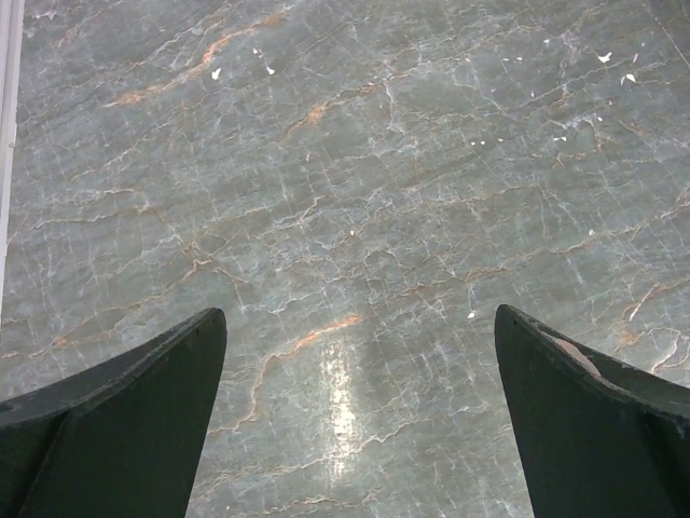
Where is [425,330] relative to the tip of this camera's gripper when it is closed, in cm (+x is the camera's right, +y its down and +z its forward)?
(5.4, 3.2, 18.3)

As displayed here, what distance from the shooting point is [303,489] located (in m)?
0.324

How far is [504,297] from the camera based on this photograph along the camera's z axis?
329 mm

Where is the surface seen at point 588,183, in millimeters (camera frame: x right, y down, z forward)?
(180, -55, 335)

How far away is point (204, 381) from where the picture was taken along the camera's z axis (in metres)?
0.130

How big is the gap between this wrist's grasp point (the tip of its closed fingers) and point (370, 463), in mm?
211

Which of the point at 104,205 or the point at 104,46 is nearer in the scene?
the point at 104,205

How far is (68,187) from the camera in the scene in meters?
0.397

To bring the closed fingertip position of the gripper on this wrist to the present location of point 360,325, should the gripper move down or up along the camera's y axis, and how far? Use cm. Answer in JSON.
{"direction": "down", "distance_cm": 2.9}

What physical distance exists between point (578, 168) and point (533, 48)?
10.6cm

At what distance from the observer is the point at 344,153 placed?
1.205 feet

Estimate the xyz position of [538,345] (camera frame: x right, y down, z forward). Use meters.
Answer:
(0.046, 0.021, 0.109)

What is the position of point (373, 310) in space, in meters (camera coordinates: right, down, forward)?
(0.021, 0.037, 0.341)

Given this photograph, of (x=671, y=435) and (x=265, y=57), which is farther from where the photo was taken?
(x=265, y=57)

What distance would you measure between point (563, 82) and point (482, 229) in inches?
5.28

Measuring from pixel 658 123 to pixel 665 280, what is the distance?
118mm

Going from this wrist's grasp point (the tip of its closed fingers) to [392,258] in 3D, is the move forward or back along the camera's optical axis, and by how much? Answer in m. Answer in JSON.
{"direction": "forward", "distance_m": 0.197}

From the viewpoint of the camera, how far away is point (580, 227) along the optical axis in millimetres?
330

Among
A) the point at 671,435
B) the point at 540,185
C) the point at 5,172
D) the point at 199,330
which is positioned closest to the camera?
the point at 671,435

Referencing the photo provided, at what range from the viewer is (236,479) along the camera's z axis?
1.089 feet

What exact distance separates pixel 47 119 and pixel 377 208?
0.301 m

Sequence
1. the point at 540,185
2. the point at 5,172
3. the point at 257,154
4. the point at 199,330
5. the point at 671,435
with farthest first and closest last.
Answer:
the point at 5,172
the point at 257,154
the point at 540,185
the point at 199,330
the point at 671,435

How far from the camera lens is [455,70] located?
0.368 metres

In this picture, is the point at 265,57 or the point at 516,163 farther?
the point at 265,57

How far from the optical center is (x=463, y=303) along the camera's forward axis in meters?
0.332

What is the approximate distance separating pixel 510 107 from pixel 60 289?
384 mm

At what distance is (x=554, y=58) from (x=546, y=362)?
0.334 metres
